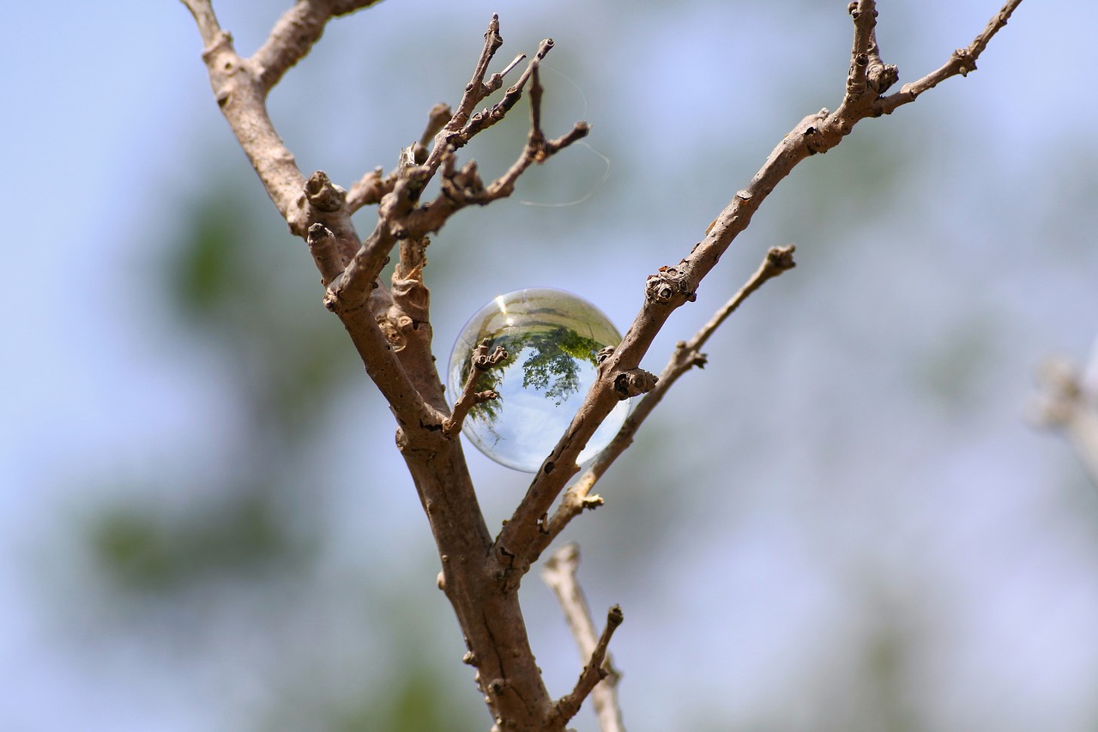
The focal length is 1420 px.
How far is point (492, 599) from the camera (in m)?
0.17
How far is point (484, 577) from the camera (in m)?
0.17
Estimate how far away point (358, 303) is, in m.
0.14
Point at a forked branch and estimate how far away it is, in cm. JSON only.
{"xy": [654, 396], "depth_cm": 18.0}
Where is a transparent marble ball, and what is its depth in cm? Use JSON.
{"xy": [533, 374], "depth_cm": 16.3}
